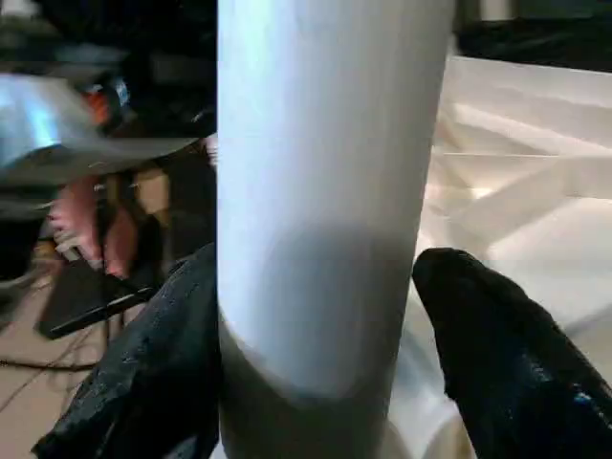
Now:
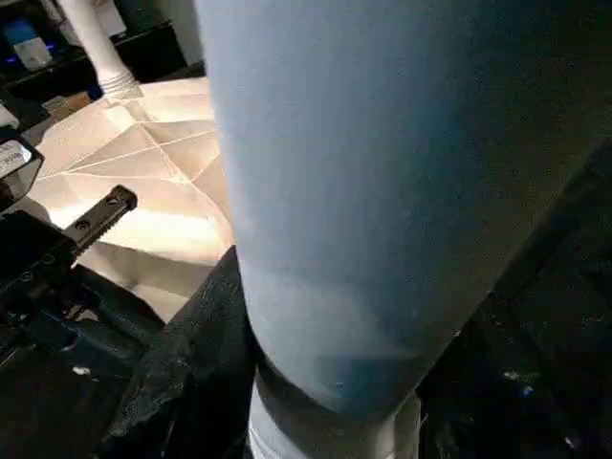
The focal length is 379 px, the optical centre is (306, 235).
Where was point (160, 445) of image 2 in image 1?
on the gripper
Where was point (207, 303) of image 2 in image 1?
on the gripper
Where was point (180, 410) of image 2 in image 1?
on the gripper
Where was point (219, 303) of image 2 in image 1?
on the gripper
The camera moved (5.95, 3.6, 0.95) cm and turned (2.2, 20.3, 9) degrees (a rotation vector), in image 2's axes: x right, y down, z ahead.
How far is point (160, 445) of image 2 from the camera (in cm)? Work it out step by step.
In image 1: it moves with the camera, so can't triangulate
Estimated depth ≈ 5.5 cm
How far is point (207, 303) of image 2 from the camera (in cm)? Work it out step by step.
In image 1: it moves with the camera, so can't triangulate
Estimated depth ≈ 7.6 cm
